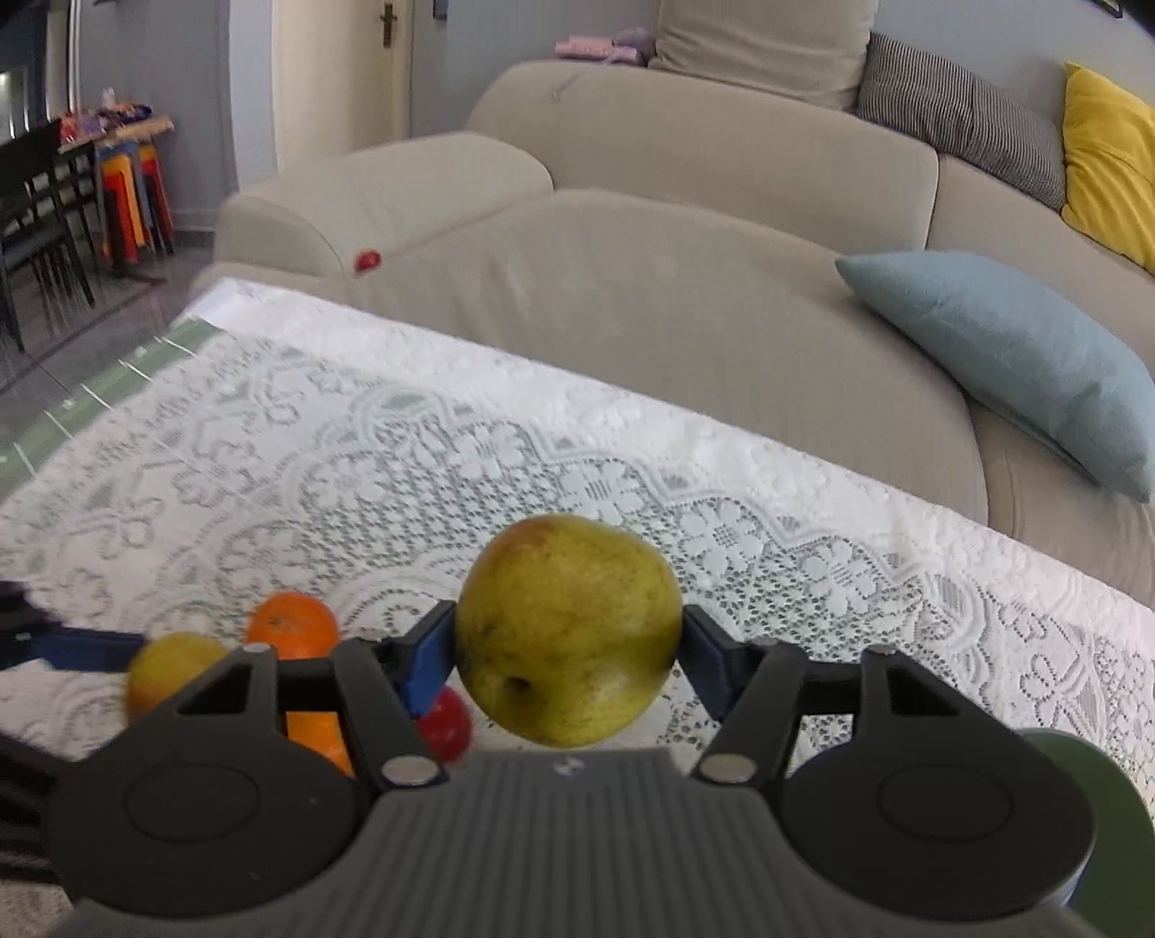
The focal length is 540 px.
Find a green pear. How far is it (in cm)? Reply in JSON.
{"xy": [567, 630], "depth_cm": 11.1}
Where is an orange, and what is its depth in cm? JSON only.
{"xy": [294, 623], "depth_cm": 20.5}
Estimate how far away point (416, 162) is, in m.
0.775
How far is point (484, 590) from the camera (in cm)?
11.8
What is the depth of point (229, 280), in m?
0.560
